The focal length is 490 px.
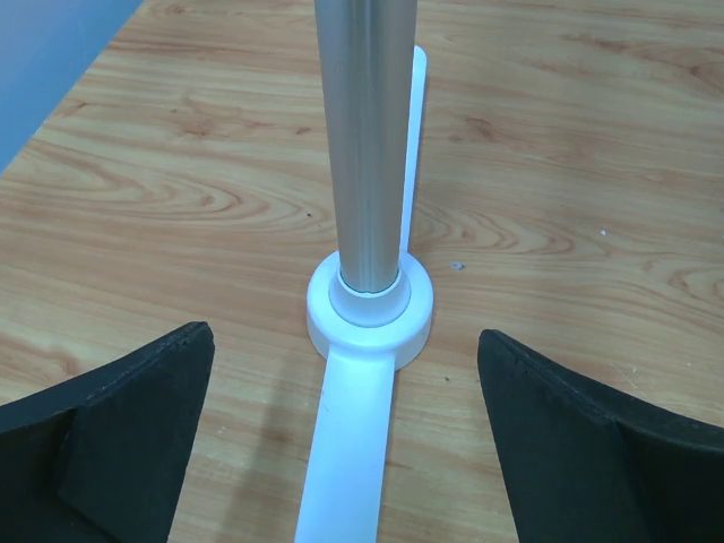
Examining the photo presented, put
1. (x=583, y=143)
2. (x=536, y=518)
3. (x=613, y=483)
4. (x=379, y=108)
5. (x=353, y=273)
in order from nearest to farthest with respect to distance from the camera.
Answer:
(x=613, y=483), (x=536, y=518), (x=379, y=108), (x=353, y=273), (x=583, y=143)

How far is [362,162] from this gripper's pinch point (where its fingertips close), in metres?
0.053

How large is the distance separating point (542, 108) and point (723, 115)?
0.363 ft

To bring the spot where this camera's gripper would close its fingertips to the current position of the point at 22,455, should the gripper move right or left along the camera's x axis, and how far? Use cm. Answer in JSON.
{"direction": "left", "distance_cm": 4.0}

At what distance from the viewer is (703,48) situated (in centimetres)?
35.2

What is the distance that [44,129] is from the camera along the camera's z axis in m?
0.316

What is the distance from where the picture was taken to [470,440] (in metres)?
0.208

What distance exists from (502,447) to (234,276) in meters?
0.169

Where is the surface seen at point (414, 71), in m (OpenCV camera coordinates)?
(0.033, -0.125, 0.309)

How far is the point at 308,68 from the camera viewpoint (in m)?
0.347

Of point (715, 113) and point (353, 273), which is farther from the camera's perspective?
point (715, 113)

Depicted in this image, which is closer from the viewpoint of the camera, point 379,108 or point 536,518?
point 536,518

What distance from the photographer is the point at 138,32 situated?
373mm

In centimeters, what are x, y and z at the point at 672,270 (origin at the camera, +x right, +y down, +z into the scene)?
(15.8, 0.0, 25.4)

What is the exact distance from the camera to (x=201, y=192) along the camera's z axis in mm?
285

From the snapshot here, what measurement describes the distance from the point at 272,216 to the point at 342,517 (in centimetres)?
16.3

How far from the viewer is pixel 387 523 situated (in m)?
0.191

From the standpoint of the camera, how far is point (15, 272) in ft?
0.839

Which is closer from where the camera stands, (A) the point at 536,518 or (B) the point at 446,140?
(A) the point at 536,518

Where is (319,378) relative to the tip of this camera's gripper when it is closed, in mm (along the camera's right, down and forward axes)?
(-12, 29, 75)

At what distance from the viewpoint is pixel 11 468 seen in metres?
0.063

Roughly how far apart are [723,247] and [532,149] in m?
0.112

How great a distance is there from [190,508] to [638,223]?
0.263 meters

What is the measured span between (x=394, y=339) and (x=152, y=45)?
310 millimetres

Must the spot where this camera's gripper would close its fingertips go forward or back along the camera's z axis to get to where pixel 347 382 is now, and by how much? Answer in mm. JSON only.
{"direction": "forward", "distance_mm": 52}

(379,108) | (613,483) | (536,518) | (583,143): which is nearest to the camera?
(613,483)

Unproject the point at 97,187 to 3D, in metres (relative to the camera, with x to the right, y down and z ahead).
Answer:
(-0.161, -0.051, 0.288)
